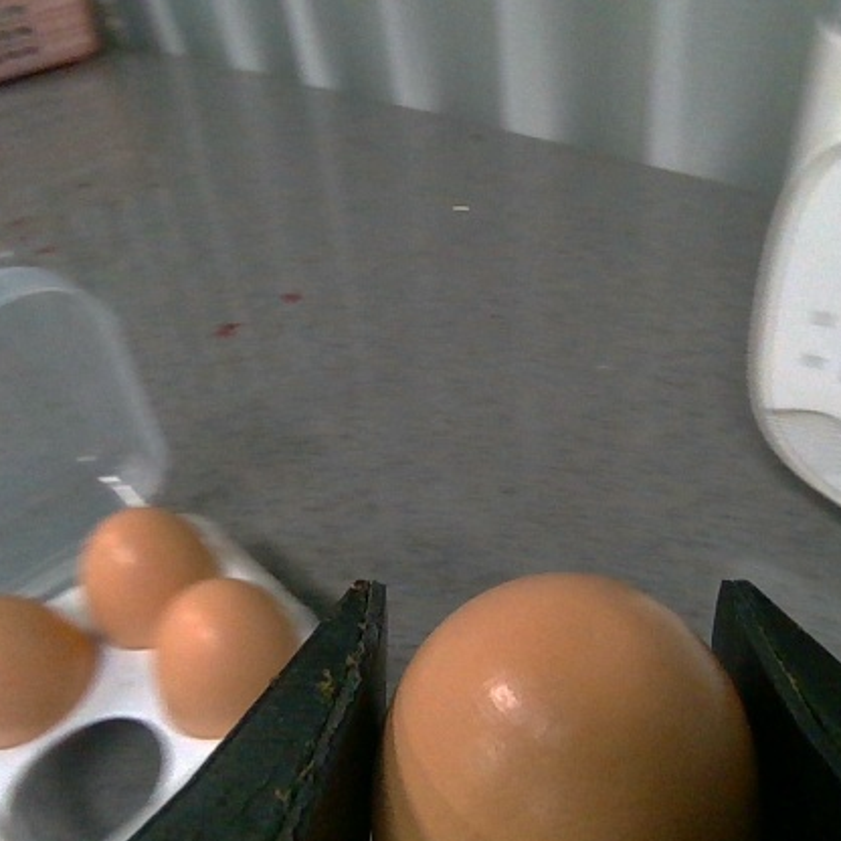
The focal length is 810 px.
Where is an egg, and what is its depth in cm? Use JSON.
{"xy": [569, 761], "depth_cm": 7.3}
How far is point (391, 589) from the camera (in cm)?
30.5
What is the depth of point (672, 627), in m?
0.084
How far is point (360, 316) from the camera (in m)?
0.474
